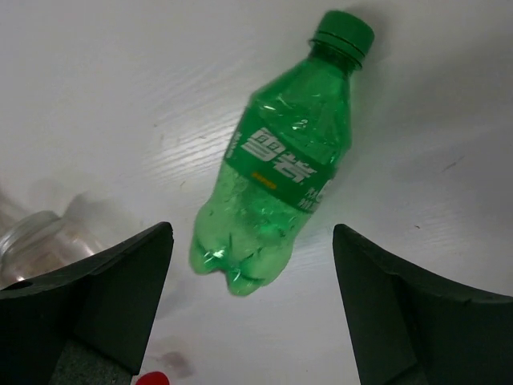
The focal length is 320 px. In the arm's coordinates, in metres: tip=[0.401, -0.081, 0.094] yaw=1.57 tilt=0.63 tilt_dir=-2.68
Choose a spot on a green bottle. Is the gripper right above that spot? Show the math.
Green bottle: at (284, 184)
Going straight down, the gripper lands at: (262, 217)
Gap right in the picture ≈ 0.011 m
Gap up in the picture ≈ 0.019 m
Picture right, in the arm's axes = (cos(yaw), sin(yaw)) = (cos(1.57), sin(1.57)) = (0.001, 1.000)
Picture up, in the arm's axes = (-sin(yaw), cos(yaw)) = (-1.000, 0.001)
Move = gap right · picture right + gap up · picture up = 0.011 · (0.001, 1.000) + 0.019 · (-1.000, 0.001) = (-0.019, 0.011) m
Goal = tip + move = (0.401, -0.081) + (-0.019, 0.011) = (0.382, -0.070) m
Length of the move = √((-0.019)² + 0.011²) = 0.022 m
Lined up (within 0.02 m)? 0.022 ≥ 0.02, so no
